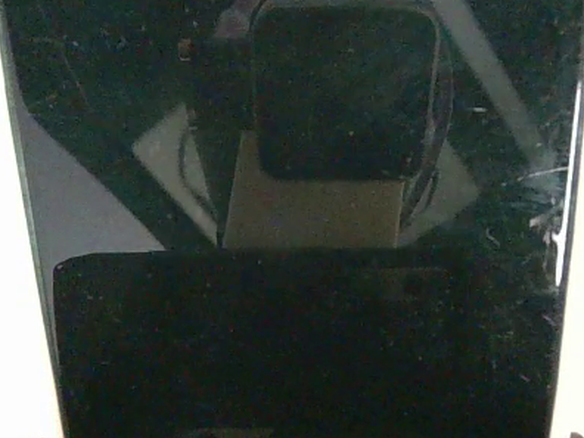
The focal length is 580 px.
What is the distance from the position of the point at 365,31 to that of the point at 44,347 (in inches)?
2.45

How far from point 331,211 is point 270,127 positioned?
0.045 ft

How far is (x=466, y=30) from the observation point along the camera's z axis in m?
0.076

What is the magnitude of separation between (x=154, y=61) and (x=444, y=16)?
38 mm

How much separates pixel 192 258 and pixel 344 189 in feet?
0.074

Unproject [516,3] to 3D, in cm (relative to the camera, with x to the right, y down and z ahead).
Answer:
(2.9, -2.7, 7.4)

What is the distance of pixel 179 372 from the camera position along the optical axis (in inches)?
3.19

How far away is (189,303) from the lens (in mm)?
80

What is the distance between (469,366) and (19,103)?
7.2 cm

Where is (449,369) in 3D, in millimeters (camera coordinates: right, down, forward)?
(22, 22, 81)

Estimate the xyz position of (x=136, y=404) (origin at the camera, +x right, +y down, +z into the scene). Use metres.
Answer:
(-0.023, 0.027, 0.082)

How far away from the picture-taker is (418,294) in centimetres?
7.9

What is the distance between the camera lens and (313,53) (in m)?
0.077

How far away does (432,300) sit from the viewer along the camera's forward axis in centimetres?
7.9

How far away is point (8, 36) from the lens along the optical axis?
0.079 metres

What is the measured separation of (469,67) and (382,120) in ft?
0.043

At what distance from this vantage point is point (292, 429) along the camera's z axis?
83mm

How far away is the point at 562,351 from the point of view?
3.13 inches
